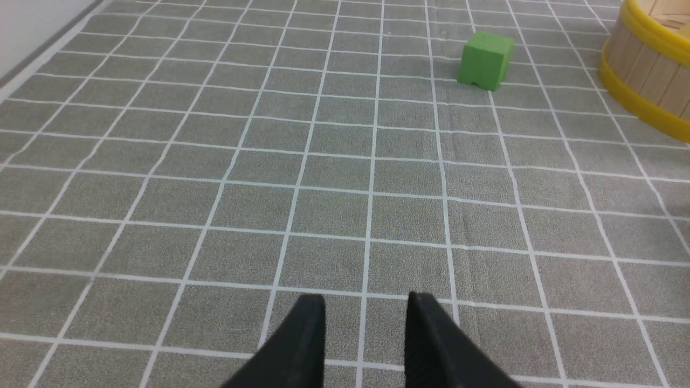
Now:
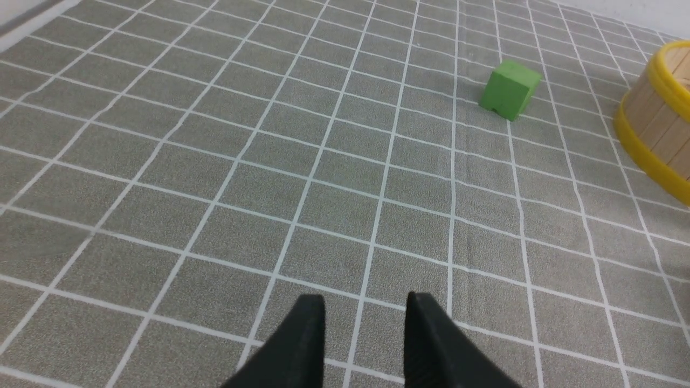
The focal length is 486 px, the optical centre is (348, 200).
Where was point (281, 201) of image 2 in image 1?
[271, 213]
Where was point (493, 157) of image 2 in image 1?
[479, 131]
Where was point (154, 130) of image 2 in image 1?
[139, 167]
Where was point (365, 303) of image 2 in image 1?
[368, 298]
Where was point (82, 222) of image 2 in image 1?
[81, 269]
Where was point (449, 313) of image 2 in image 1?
[453, 296]
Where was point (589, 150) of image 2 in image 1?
[576, 105]
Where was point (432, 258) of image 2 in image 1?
[429, 243]
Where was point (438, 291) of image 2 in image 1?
[440, 274]
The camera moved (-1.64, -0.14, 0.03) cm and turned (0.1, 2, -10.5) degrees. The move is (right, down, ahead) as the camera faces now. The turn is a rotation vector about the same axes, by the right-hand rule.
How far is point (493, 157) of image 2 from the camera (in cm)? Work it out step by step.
Match in image 1: (479, 131)
Lens distortion: small
Corrected for the turn = (479, 131) rotated by (-0.1, -2, 10.5) degrees = (471, 156)
Shift in x = 471 − 493 = -22 px
Pixels from centre = 471 − 348 = 123 px
Depth = (focal length × move right − pixels from centre × move ahead) ÷ shift = (486 × (-1.64) − 123 × 0.03) ÷ (-22) = (-797.04 − 3.69) ÷ (-22) = -800.73 ÷ (-22) = 36.4 cm
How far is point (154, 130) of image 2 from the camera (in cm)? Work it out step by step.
Match in image 1: (139, 167)
Lens distortion: small
Corrected for the turn = (139, 167) rotated by (-0.1, -2, 10.5) degrees = (128, 128)
Shift in x = 128 − 154 = -26 px
Pixels from centre = 128 − 348 = -220 px
Depth = (focal length × move right − pixels from centre × move ahead) ÷ shift = (486 × (-1.64) − (-220) × 0.03) ÷ (-26) = (-797.04 − (-6.6)) ÷ (-26) = -790.44 ÷ (-26) = 30.4 cm
